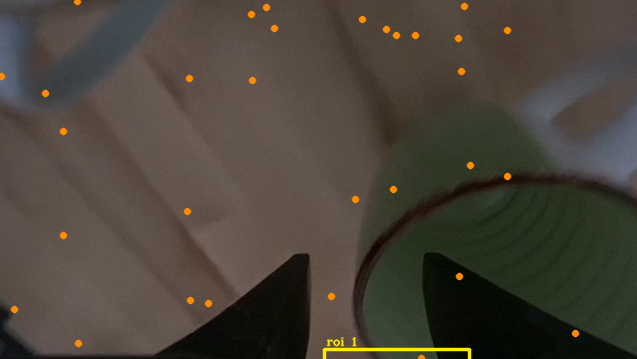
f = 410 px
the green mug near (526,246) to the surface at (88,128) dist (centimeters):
21
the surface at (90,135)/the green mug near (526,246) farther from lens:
surface at (90,135)
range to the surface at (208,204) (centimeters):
23
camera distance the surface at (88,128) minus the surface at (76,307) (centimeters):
-7
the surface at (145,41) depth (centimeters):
19
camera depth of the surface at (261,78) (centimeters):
19
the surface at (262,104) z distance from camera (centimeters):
20
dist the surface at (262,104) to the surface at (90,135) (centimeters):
10
